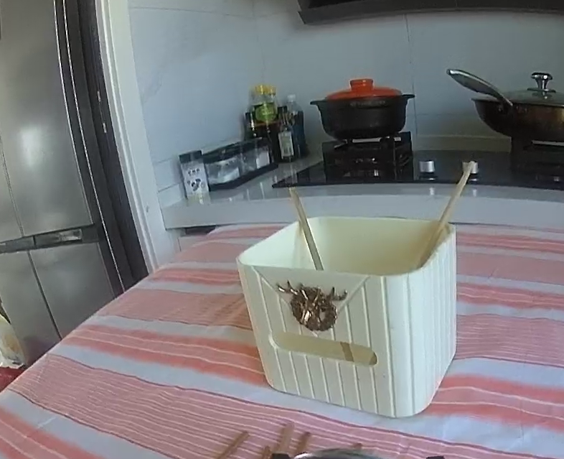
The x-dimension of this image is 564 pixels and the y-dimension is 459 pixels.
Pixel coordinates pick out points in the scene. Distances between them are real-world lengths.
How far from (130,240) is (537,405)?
921 millimetres

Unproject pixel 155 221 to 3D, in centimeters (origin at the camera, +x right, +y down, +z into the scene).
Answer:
(-29.3, -2.9, 100.3)

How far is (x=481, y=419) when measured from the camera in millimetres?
291

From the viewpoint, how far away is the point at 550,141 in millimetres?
795

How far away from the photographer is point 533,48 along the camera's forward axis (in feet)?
3.39

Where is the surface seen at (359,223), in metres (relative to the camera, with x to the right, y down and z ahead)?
(0.074, -0.007, 0.423)

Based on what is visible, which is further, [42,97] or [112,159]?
[42,97]

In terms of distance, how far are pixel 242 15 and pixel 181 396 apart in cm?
124.3

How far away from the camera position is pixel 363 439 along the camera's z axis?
0.984ft

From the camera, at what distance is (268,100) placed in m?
1.34

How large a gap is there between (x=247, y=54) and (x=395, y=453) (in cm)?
130.3

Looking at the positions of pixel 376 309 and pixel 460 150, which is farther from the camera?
pixel 460 150

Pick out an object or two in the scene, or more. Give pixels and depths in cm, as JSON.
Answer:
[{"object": "cream ribbed utensil box", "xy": [356, 312], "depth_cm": 30.2}, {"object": "fridge", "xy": [19, 140], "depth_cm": 112.8}]

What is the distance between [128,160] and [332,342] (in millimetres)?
762

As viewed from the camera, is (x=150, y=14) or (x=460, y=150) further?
(x=460, y=150)

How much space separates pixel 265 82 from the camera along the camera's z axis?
142.8 centimetres

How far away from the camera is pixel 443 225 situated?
367 millimetres

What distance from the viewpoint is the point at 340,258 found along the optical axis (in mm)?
438
